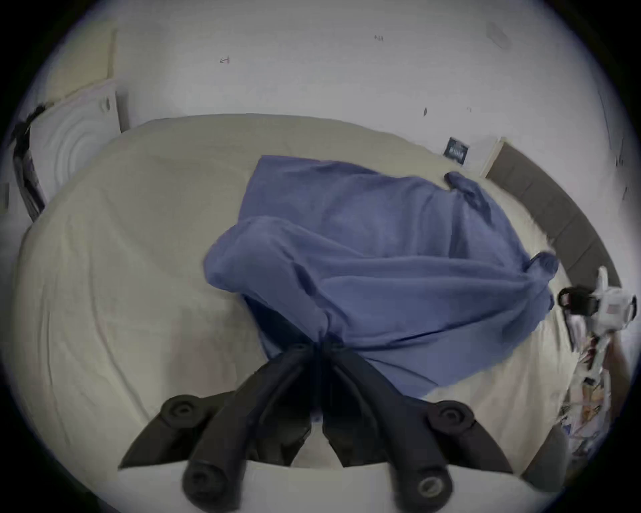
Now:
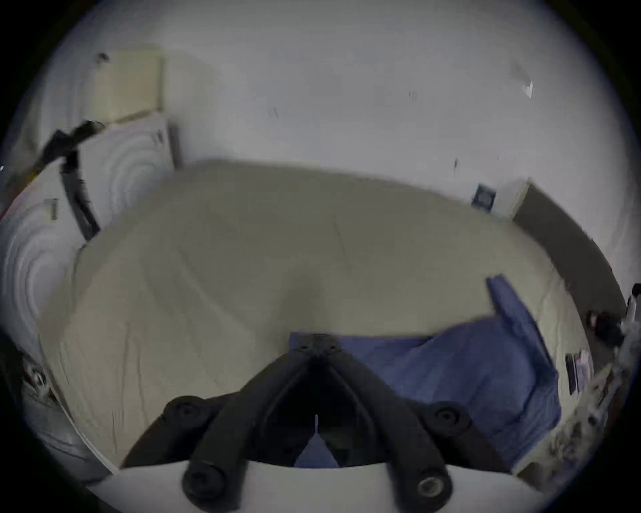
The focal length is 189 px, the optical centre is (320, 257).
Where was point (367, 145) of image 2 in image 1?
[326, 90]
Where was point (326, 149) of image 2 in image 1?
[280, 95]
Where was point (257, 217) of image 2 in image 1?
[190, 144]
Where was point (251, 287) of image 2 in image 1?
[160, 202]
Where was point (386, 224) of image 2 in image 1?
[345, 146]
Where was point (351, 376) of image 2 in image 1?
on the gripper
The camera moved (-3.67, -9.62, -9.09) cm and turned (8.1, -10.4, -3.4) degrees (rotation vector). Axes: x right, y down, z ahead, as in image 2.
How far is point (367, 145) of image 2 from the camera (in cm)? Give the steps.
Same point in image 1: (326, 90)
Lens distortion: too large to triangulate
Depth: about 78.8 cm
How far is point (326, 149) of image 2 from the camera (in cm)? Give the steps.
Same point in image 1: (280, 95)
Lens distortion: too large to triangulate
Depth: about 82.5 cm
